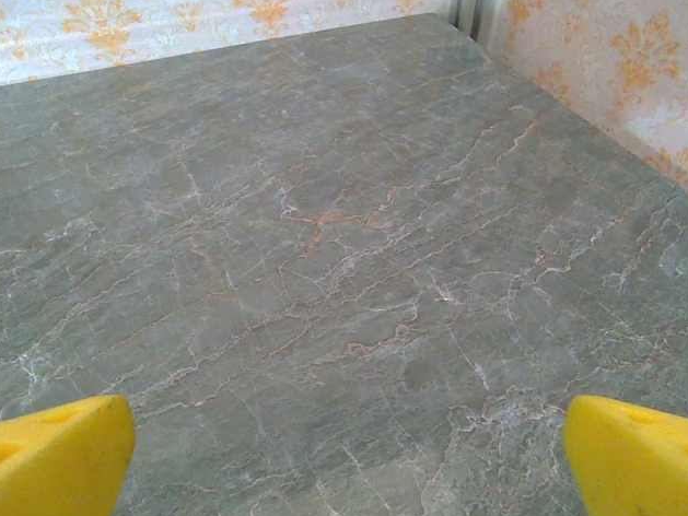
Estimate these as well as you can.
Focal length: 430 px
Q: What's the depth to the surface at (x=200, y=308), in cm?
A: About 20.4 centimetres
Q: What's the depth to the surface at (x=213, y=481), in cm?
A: About 15.3 centimetres
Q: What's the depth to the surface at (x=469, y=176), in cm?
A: About 26.2 centimetres
